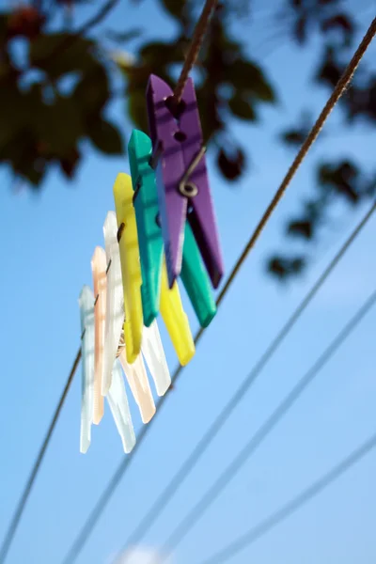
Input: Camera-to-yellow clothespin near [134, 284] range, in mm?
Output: 456 millimetres
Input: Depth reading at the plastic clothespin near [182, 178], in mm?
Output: 428 millimetres
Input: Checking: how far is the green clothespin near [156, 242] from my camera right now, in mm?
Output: 434 millimetres
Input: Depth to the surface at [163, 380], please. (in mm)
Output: 483 millimetres
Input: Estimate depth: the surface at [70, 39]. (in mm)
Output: 614 millimetres
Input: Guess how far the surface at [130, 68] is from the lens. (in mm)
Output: 679 millimetres
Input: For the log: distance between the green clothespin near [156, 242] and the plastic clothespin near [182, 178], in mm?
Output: 25 millimetres
